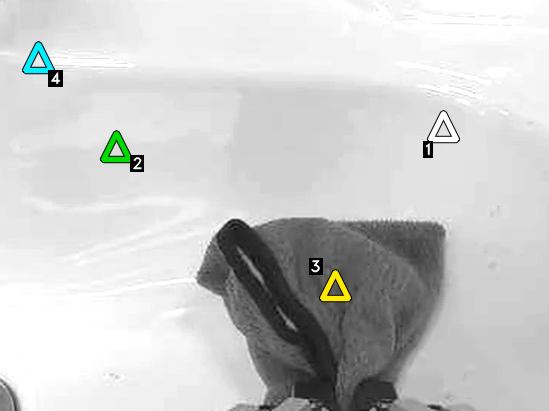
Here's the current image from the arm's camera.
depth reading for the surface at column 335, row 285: 7.6 inches.
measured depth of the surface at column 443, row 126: 9.6 inches.
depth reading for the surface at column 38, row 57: 10.0 inches.
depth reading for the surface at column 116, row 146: 10.4 inches.
